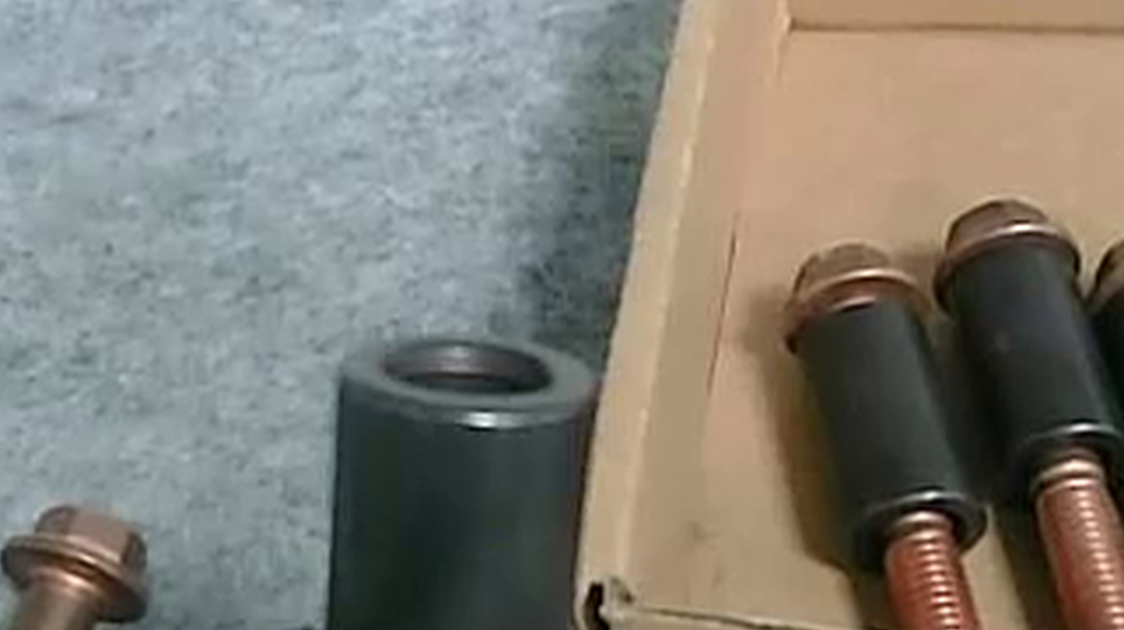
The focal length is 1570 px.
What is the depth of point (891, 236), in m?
0.25
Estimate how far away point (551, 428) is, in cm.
11.5
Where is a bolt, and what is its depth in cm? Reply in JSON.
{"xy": [1010, 278], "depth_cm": 21.7}
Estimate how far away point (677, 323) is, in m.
0.20
